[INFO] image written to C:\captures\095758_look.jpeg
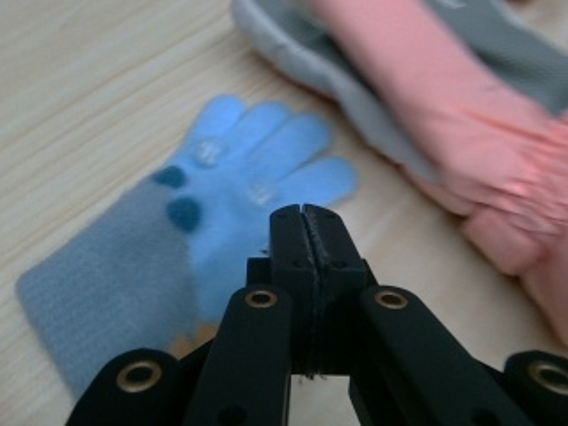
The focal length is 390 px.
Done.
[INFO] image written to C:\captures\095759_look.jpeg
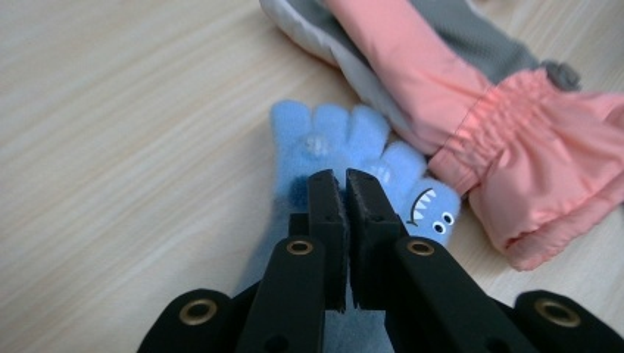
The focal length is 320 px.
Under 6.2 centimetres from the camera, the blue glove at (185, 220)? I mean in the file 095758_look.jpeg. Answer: No.
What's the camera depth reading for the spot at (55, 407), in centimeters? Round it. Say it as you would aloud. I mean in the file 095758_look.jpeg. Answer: Twelve centimetres.
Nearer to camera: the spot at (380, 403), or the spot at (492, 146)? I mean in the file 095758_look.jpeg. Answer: The spot at (380, 403).
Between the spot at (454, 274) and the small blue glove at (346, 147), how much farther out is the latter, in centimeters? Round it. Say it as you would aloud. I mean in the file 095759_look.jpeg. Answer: Seven centimetres.
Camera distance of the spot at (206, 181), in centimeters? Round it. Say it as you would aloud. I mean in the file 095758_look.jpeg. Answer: Sixteen centimetres.
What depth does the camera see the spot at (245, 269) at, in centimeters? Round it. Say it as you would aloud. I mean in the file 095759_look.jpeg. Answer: Fourteen centimetres.
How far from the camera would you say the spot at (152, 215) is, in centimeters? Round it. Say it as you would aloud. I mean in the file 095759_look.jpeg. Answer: Fifteen centimetres.
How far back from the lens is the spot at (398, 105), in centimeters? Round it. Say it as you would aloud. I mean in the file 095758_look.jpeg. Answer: Thirteen centimetres.
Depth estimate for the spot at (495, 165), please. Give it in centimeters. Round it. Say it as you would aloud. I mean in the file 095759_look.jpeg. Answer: Thirteen centimetres.
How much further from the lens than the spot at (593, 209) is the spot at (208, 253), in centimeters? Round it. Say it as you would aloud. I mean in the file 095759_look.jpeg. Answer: Three centimetres.
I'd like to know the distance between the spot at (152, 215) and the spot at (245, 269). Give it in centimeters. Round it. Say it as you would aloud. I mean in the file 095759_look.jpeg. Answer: Five centimetres.
